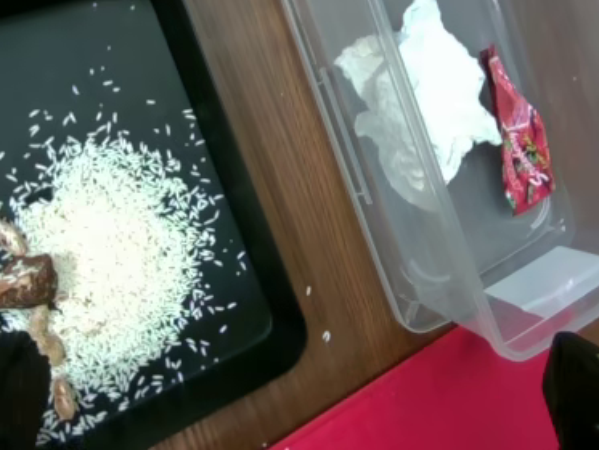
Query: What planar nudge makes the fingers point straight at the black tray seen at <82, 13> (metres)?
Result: 0.133 left, then 0.020 up
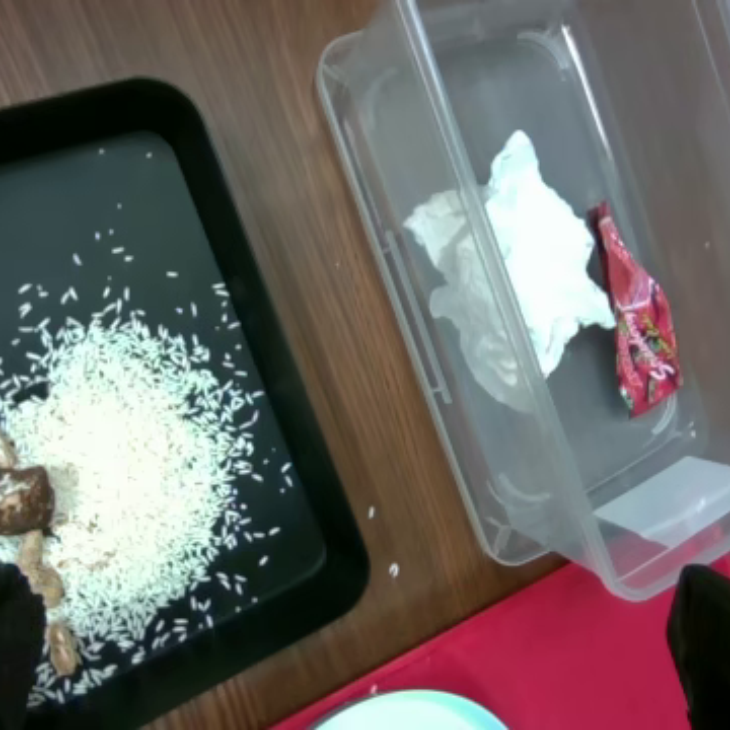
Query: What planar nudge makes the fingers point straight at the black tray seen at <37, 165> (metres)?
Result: 0.153 left, then 0.021 up
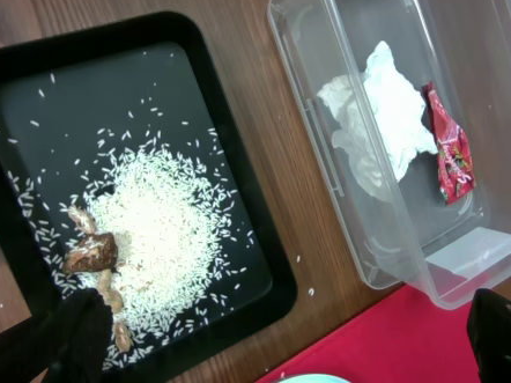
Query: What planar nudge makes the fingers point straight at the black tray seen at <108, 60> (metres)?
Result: 0.153 left, then 0.021 up
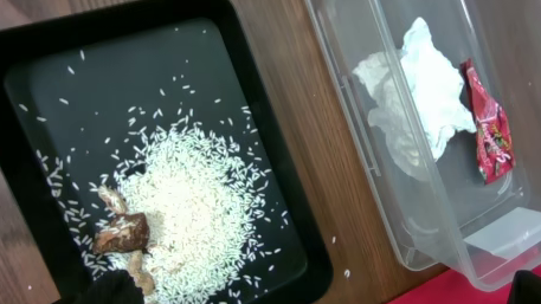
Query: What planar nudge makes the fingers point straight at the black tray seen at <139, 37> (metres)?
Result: 0.154 left, then 0.020 up
